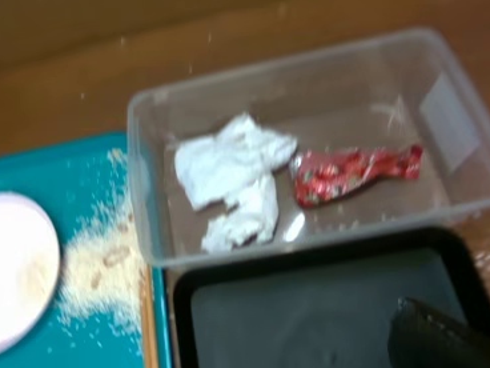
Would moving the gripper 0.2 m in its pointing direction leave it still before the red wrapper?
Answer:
yes
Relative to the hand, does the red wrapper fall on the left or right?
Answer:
right
